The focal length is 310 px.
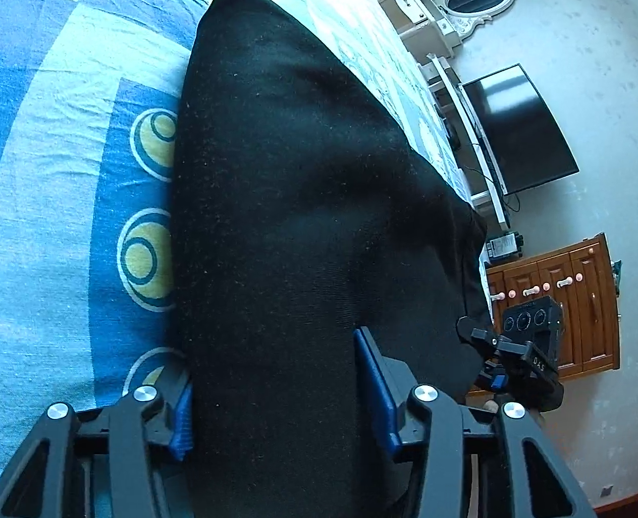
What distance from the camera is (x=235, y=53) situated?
0.110 meters

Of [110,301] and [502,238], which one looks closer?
[110,301]

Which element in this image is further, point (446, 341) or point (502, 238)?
point (502, 238)

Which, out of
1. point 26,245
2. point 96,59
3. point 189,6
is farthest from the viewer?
point 189,6

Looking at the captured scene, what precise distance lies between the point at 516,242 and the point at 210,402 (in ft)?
5.954

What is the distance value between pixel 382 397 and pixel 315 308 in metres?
0.038

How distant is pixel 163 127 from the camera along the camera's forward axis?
4.25 inches

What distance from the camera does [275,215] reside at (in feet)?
0.340

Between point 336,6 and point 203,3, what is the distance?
37.3cm

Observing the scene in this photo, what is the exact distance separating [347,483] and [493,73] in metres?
2.313

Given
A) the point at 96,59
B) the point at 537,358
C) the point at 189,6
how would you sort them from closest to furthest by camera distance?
the point at 96,59 < the point at 189,6 < the point at 537,358

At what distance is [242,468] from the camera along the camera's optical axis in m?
0.075

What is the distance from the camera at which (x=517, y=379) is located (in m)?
0.232

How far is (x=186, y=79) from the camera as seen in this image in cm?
10.9

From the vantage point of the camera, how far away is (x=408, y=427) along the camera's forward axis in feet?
0.231

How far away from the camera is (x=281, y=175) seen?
108mm

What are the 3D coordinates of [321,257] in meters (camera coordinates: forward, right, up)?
(0.112, 0.001, 0.001)

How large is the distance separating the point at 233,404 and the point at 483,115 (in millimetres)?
2076

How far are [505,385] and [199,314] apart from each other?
312 mm

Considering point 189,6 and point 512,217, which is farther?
point 512,217

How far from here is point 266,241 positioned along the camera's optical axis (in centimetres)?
9.8

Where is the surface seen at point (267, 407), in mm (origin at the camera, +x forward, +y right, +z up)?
(85, -15, -45)

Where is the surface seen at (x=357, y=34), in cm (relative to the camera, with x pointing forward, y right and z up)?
(41.0, 7.3, 36.6)
